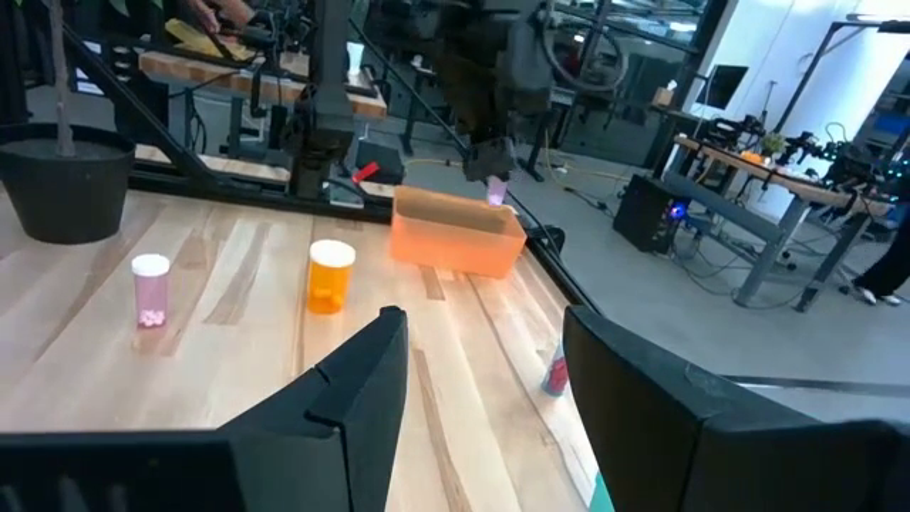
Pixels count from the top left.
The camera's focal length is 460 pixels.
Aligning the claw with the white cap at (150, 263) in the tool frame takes 26.4 centimetres left and 8.9 centimetres down.
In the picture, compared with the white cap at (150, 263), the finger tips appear lower.
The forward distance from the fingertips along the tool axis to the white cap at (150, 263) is 26.0 centimetres.
